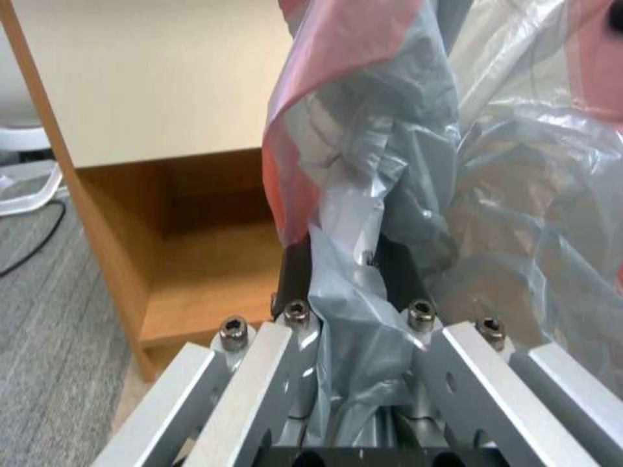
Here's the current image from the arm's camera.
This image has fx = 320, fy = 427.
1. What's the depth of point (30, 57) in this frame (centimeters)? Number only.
27.2
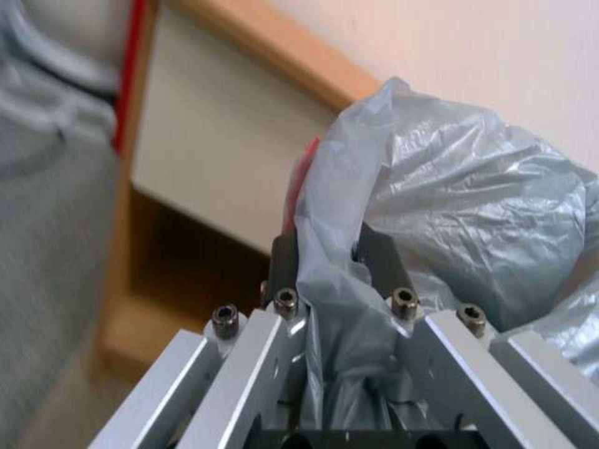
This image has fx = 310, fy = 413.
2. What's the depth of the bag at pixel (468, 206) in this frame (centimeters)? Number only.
13.5
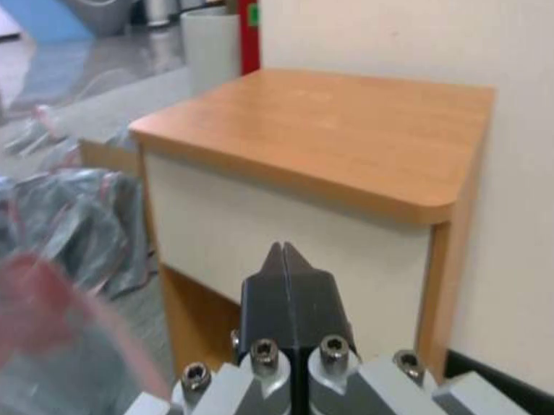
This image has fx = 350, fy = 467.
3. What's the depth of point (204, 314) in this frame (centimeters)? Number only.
64.2
